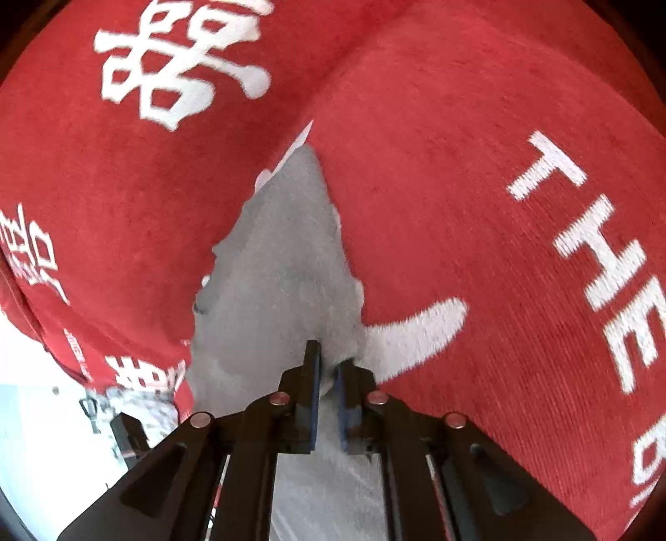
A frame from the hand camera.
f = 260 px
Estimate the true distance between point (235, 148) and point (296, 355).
Around 7.8in.
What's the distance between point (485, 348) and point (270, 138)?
Around 9.6in.
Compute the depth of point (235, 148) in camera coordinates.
Around 8.4in.
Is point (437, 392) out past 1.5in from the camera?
Yes.
